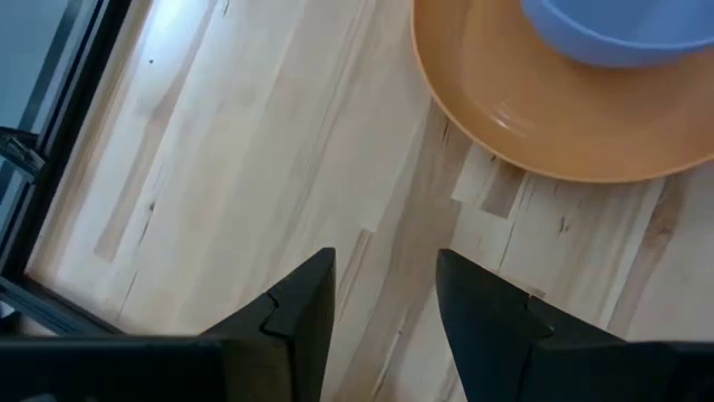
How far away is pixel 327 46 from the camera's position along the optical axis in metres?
0.30

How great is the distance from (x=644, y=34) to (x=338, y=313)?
0.30 metres

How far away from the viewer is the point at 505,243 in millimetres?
265

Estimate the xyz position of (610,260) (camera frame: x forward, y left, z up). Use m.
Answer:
(0.249, -0.175, -0.040)

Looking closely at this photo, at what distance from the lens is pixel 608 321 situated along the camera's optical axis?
9.76 inches

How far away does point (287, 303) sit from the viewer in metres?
0.07

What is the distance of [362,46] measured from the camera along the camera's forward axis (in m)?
0.30

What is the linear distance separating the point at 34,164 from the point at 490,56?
41.3cm

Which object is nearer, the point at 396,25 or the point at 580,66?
the point at 580,66

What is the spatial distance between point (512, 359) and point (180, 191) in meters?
0.33

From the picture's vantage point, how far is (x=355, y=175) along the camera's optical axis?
29.2 cm

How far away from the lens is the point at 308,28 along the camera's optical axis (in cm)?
30.8

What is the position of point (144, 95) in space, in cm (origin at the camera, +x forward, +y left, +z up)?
(33.9, 20.4, 10.3)

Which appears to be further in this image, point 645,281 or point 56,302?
point 56,302

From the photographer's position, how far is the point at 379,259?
0.28 meters

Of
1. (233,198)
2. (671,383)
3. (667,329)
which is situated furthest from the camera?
(233,198)

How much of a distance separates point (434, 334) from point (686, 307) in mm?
168

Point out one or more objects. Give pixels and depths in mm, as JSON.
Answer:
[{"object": "plate", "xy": [558, 123], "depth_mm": 261}]
